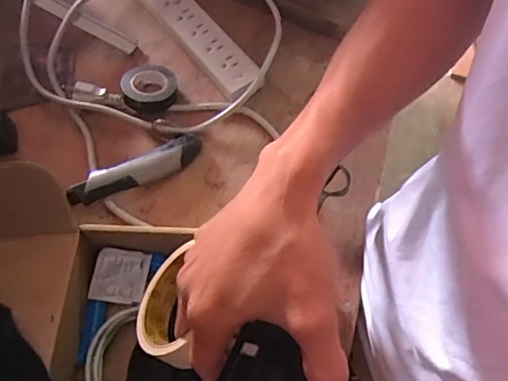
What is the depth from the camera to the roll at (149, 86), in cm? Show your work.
Opposite edges: (120, 88), (178, 88)
Physical span across the view ≈ 6.8 cm
Apparent span = 178 − 120 = 58 px
Focal length ≈ 500 px
Distance from the camera = focal length × physical span / apparent span = 500 × 6.8 / 58 = 58.6 cm
